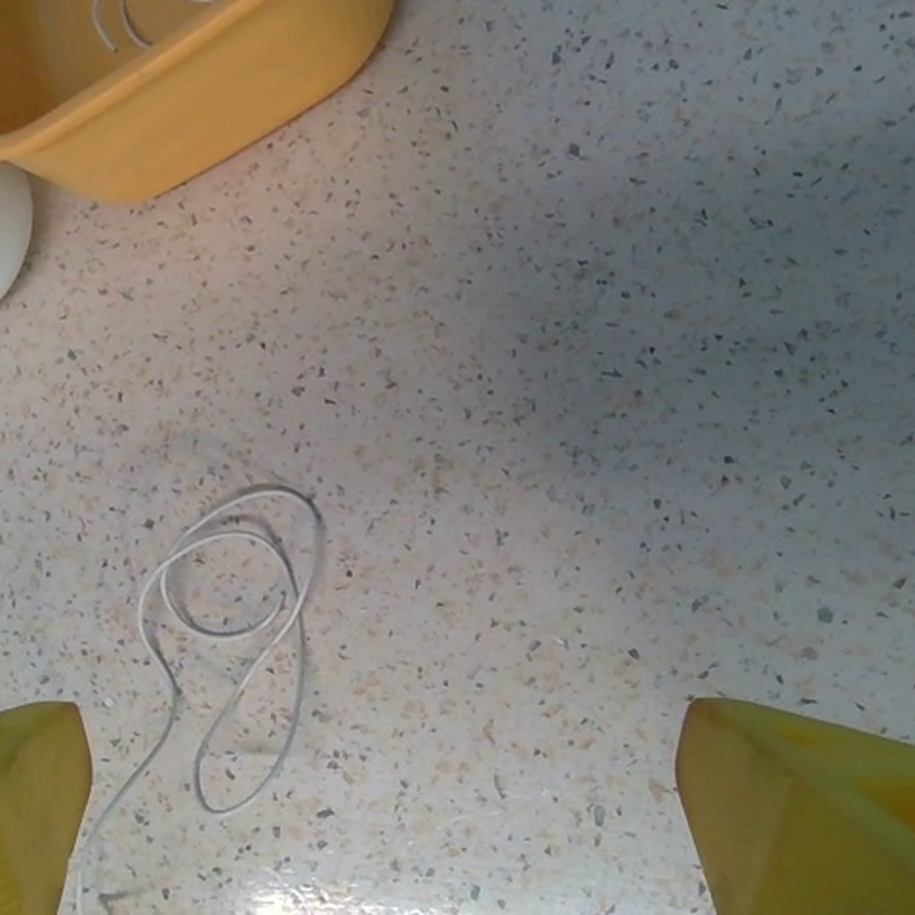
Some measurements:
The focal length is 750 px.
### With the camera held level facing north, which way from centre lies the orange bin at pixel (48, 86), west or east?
West

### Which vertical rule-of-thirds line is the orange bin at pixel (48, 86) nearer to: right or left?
Left

